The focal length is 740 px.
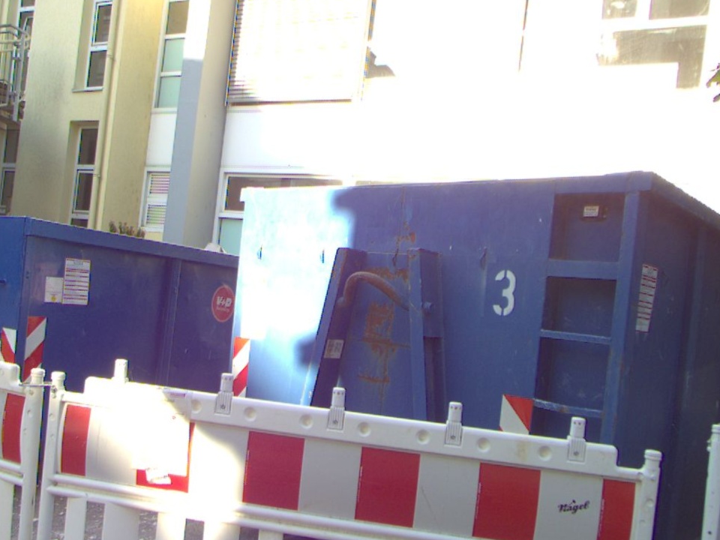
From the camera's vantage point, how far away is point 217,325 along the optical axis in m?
5.94

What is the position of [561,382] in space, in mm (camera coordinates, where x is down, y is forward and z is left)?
(499, 3463, -907)

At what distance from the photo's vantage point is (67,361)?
4.58m

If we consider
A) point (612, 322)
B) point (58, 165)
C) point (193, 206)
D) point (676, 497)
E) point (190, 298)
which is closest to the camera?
point (612, 322)

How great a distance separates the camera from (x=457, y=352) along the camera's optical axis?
3638 mm

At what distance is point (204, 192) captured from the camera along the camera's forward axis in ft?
39.1

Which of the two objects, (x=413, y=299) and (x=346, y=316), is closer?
(x=413, y=299)

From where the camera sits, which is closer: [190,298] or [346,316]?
[346,316]

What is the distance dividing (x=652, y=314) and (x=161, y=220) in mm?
10436

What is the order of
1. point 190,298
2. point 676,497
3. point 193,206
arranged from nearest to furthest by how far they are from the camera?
point 676,497 < point 190,298 < point 193,206

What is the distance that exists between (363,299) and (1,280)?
2273 mm

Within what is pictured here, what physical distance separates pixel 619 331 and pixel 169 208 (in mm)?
9406

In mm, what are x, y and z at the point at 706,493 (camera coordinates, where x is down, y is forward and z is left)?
(1258, 4473, -1993)

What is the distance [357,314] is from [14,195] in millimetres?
10881

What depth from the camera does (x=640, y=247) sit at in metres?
3.19

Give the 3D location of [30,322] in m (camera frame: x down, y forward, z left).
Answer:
(0.31, 4.38, 2.04)

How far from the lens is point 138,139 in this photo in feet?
41.6

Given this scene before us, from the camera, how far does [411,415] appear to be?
12.2 ft

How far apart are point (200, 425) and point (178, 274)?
125 centimetres

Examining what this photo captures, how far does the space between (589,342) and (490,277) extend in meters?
0.55

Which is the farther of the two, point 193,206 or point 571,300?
point 193,206

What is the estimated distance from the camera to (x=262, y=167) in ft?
39.2

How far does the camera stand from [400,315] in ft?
12.6
